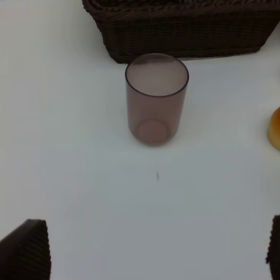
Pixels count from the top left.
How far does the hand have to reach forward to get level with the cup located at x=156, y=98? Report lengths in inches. Close to 9.4 inches.
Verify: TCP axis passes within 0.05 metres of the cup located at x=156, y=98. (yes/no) Yes
